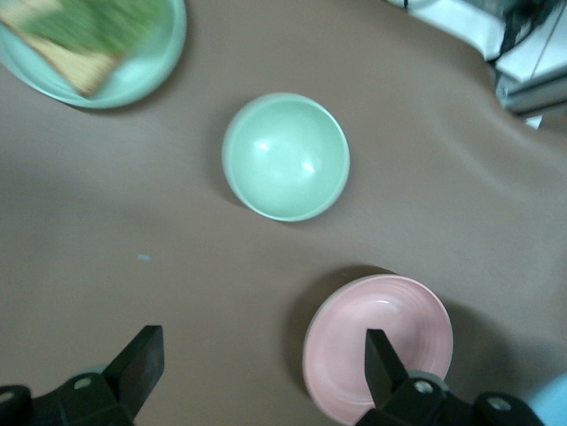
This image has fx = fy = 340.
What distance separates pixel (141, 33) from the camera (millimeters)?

364

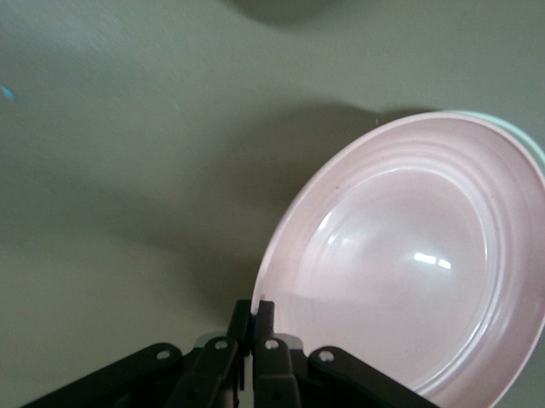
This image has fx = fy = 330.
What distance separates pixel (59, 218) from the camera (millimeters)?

235

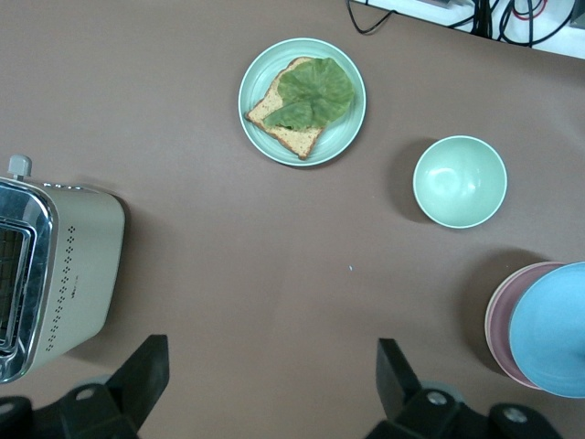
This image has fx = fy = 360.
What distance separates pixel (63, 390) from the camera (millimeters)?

603

